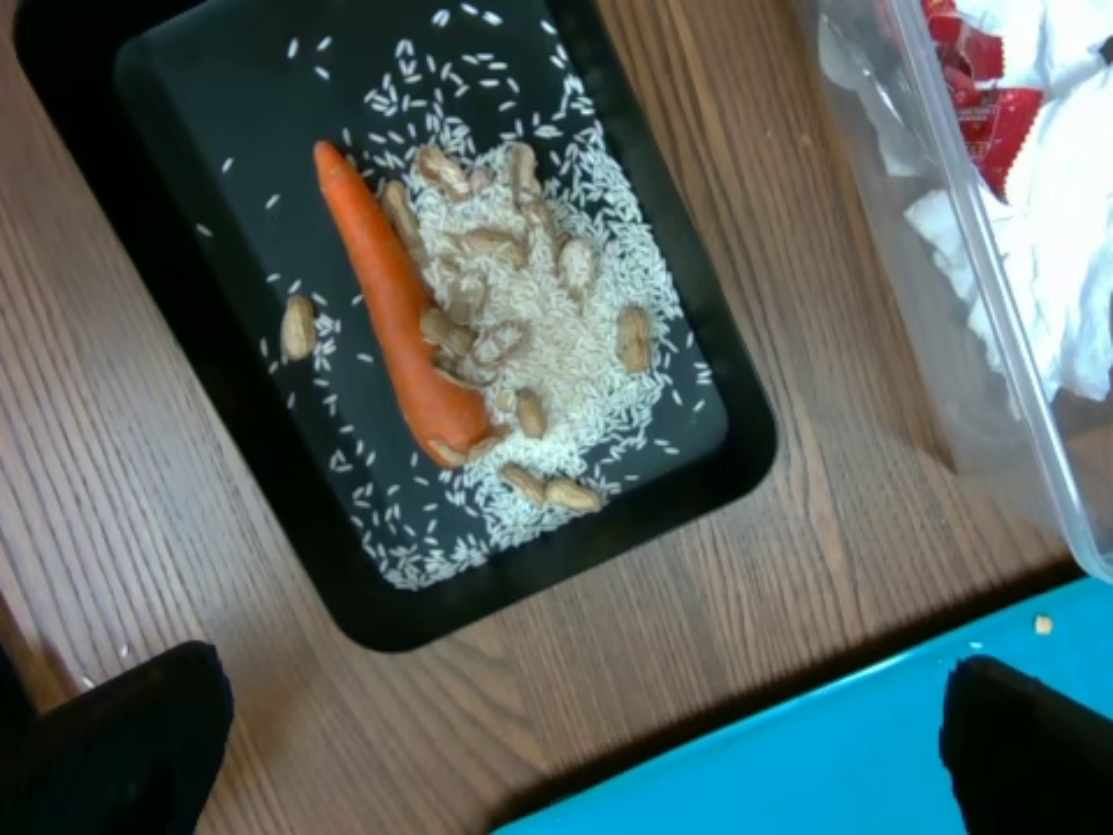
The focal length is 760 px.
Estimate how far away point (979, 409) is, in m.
0.318
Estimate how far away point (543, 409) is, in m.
0.317
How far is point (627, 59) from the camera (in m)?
0.303
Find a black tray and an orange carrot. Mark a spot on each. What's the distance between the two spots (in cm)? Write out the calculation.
Black tray: pixel (161, 189), depth ~ 30.1 cm
Orange carrot: pixel (444, 409), depth ~ 30.3 cm
Difference across the image ~ 14.5 cm
Depth difference = 30.3 - 30.1 = 0.2 cm
Straight-line distance = sqrt(difference across the image**2 + depth difference**2) = sqrt(14.5**2 + 0.2**2) = 14.5 cm
